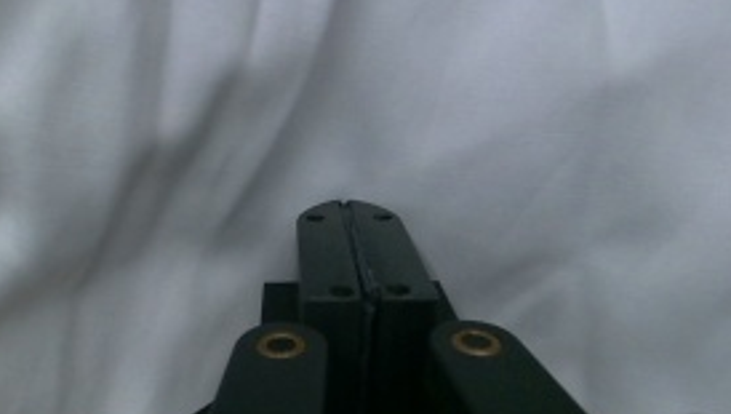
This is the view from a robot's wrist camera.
How far are point (713, 28) and point (364, 52) from each other?
Options: 35.6 cm | 8.8 cm | 17.7 cm
8.8 cm
How far is point (361, 367) from where the picture was taken?
Options: 22.4 cm | 37.8 cm | 13.3 cm | 7.8 cm
7.8 cm
how far away is point (364, 52) from the camera in this shot
Options: 25.8 cm | 3.9 cm | 13.7 cm | 7.3 cm
13.7 cm
What's the camera depth reading for point (574, 124)?
Options: 4.5 cm | 13.8 cm | 9.5 cm | 6.5 cm
13.8 cm
